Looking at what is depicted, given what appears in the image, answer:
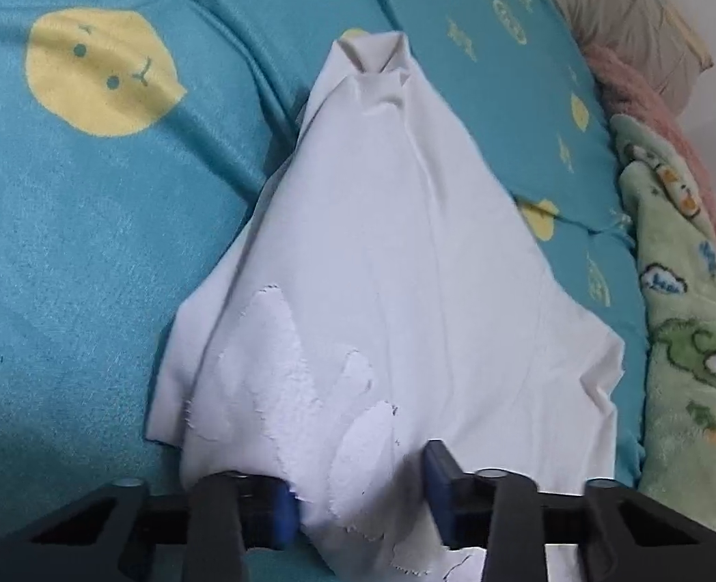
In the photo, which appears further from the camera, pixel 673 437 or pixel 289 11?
pixel 673 437

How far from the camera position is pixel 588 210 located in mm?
581

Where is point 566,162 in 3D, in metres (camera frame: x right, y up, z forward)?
(0.244, 0.154, 0.555)

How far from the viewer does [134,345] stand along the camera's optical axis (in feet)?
0.502

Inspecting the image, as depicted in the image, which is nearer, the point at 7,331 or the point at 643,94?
the point at 7,331

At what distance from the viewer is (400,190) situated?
184 millimetres

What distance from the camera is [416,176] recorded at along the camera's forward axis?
0.194m

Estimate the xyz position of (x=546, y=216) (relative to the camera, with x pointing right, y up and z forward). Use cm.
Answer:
(16.9, 6.9, 43.4)

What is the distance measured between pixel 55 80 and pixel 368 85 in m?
0.121

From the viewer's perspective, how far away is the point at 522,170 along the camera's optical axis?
42.6 centimetres

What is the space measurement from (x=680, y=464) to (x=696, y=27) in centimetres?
116.7

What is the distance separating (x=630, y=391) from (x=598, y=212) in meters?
0.245

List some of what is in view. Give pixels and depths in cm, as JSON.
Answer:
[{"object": "green patterned fleece blanket", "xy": [697, 345], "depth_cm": 57.2}, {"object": "white shirt", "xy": [417, 264], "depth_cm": 18.0}]

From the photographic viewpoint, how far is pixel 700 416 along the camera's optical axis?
18.49 inches

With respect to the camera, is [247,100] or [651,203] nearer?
[247,100]

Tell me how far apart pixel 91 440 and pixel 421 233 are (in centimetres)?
13.3

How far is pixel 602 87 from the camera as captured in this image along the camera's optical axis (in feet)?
2.968

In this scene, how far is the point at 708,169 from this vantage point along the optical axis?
111.0 cm
